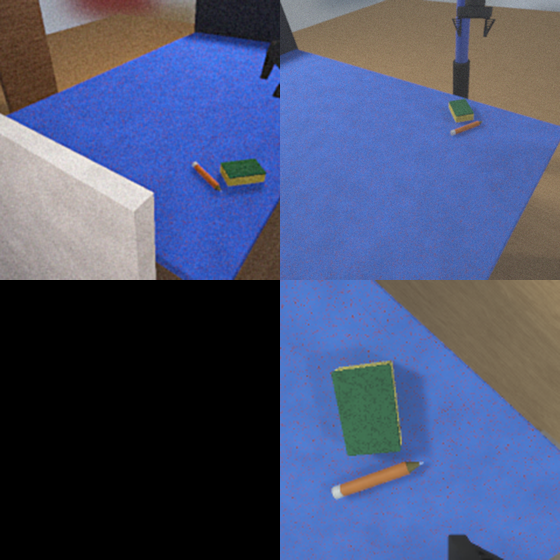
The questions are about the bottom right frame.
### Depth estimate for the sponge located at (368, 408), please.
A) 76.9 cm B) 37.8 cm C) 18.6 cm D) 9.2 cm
B

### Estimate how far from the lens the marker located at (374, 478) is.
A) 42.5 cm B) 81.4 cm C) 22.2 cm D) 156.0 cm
A

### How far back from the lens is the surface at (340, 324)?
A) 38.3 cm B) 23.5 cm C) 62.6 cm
A

